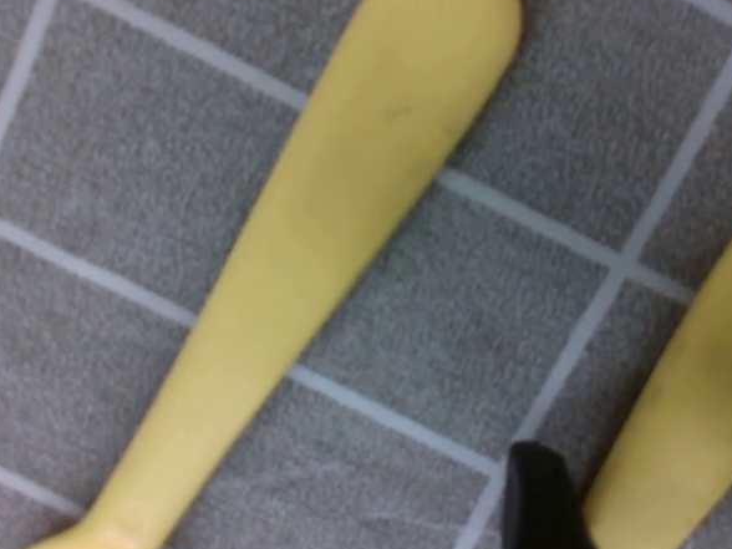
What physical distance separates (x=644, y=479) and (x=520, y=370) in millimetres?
24

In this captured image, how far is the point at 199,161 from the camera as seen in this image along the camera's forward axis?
114 millimetres

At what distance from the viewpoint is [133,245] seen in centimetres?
11.6

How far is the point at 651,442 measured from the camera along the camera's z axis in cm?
11.1

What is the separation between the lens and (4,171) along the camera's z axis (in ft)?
0.377

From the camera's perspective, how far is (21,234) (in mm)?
116

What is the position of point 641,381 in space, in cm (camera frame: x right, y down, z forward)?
(4.3, 1.7, 11.8)

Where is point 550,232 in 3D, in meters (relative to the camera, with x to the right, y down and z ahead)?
(0.028, -0.006, 0.114)

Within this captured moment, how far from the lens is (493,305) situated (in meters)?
0.116

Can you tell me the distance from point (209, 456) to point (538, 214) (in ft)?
0.200

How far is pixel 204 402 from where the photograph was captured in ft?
0.359

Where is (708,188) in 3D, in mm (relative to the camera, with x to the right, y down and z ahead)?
(51, -13, 113)

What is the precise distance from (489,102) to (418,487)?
2.42 inches

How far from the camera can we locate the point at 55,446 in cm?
12.2

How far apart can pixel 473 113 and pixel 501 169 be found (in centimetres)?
1.2

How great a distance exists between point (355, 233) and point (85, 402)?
0.173 ft

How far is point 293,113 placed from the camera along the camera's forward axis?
0.370ft

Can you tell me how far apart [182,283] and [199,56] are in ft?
0.112
